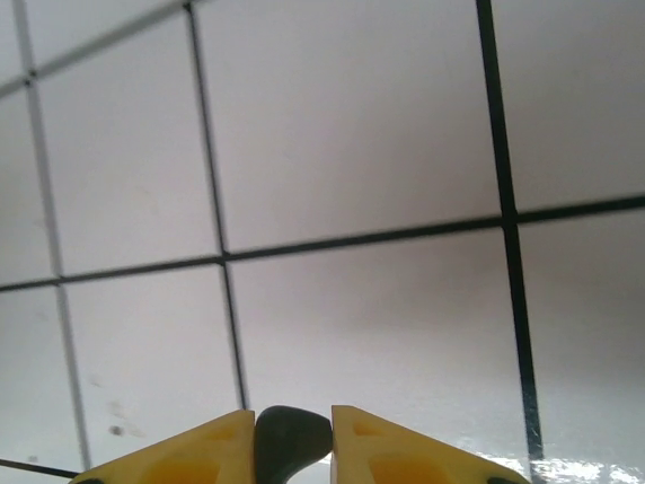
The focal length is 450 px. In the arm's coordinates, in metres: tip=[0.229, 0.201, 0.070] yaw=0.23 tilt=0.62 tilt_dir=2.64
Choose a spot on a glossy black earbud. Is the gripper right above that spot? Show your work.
Glossy black earbud: pixel (290, 439)
Going straight down, the gripper lands at: (293, 433)
Error right in the image ≈ 0.001 m
Error up in the image ≈ 0.001 m
Image right, in the arm's axes = (cos(yaw), sin(yaw)) = (cos(0.23), sin(0.23)) = (0.974, 0.228)
Image up, in the arm's axes = (-sin(yaw), cos(yaw)) = (-0.228, 0.974)
Move = error right * image right + error up * image up = 0.001 * (0.974, 0.228) + 0.001 * (-0.228, 0.974) = (0.001, 0.001) m
Target = tip + move = (0.229, 0.201) + (0.001, 0.001) = (0.230, 0.202) m
Distance to move = sqrt(0.001^2 + 0.001^2) = 0.001 m
Lined up (within 0.02 m)? 0.001 < 0.02, so yes
